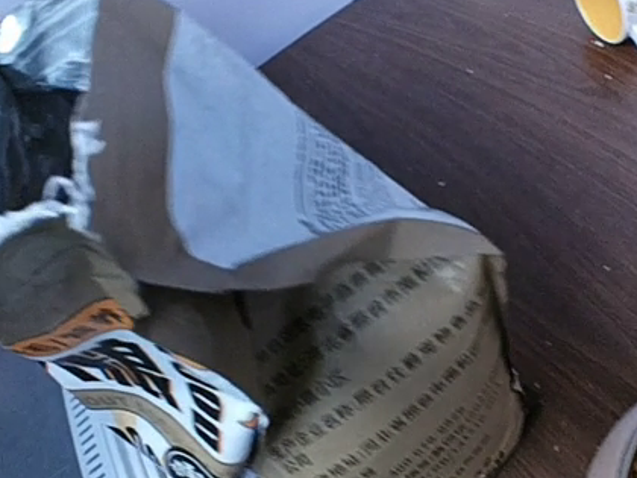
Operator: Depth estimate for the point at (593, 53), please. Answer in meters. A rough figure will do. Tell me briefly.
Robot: The point at (593, 53) lies at roughly 0.44m from the camera.
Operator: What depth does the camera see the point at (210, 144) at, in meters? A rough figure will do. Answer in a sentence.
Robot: The distance from the camera to the point at (210, 144) comes out to 0.12m.
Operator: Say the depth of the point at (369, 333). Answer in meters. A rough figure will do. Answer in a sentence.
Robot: The camera sees the point at (369, 333) at a depth of 0.17m.
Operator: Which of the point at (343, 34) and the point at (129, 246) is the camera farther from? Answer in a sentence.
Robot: Comparing the point at (343, 34) with the point at (129, 246), the object at greater depth is the point at (343, 34).
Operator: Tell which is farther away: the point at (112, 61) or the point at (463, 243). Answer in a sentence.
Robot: Out of the point at (112, 61) and the point at (463, 243), the one further from the camera is the point at (463, 243).
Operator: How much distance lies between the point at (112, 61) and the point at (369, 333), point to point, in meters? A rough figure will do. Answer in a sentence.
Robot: Taking depth into account, the point at (112, 61) and the point at (369, 333) are 0.11m apart.
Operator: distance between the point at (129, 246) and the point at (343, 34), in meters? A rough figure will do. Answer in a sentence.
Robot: Between the point at (129, 246) and the point at (343, 34), the distance is 0.63m.
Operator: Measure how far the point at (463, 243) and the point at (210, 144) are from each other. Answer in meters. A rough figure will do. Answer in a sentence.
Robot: Measured in 3D, the distance from the point at (463, 243) to the point at (210, 144) is 0.09m.
